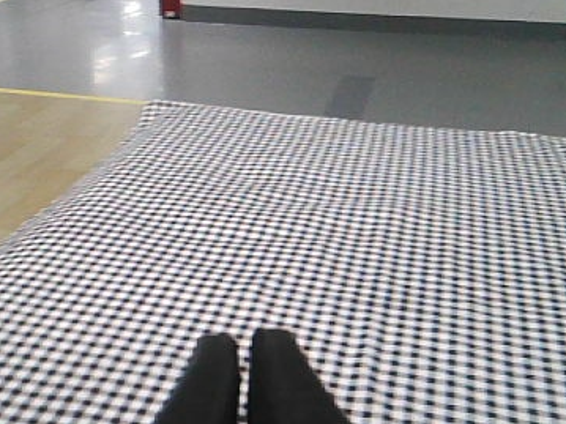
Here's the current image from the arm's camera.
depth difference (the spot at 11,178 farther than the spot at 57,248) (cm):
149.7
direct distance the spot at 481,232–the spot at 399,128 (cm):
49.0
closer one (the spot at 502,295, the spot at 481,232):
spot at 502,295
